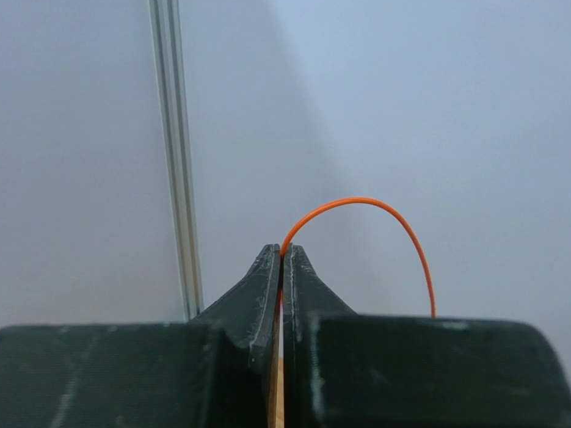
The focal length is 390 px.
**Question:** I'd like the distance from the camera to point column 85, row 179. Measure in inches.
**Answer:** 22.6 inches.

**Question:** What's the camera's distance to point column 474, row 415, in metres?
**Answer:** 0.030 metres.

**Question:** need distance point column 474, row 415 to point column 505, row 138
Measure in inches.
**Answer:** 16.8 inches.

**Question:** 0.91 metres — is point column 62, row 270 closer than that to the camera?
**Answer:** Yes.

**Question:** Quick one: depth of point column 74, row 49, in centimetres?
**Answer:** 50.9 centimetres.

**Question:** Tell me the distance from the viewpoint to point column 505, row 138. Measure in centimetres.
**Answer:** 39.2 centimetres.

